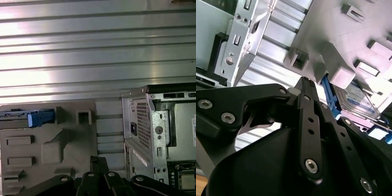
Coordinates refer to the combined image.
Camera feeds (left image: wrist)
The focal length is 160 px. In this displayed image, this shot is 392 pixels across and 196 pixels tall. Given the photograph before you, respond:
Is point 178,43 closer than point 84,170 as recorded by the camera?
No

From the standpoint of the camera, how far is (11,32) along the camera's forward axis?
0.368 meters

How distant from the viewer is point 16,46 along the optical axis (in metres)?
0.368

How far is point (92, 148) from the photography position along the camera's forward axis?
14.23 inches

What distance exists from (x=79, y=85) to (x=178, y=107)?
0.713ft

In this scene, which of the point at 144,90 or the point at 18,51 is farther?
the point at 18,51

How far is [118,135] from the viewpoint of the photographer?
0.371 meters

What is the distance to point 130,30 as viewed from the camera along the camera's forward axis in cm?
38.4

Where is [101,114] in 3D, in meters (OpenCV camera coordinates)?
(0.008, 0.038, 0.371)

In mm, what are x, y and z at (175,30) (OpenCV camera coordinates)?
(182, -159, 390)

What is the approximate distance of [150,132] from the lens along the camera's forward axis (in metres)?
0.204

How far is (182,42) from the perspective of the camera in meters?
0.390

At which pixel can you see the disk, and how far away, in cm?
(19, 118), 20.8 cm

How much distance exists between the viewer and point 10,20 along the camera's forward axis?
37.0cm

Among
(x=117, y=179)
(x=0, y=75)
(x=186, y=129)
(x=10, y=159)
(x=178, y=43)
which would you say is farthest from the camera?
(x=178, y=43)

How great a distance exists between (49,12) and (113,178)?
0.391 m

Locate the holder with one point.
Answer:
(51, 138)

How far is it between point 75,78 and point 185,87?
0.232m

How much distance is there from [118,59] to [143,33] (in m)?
0.087
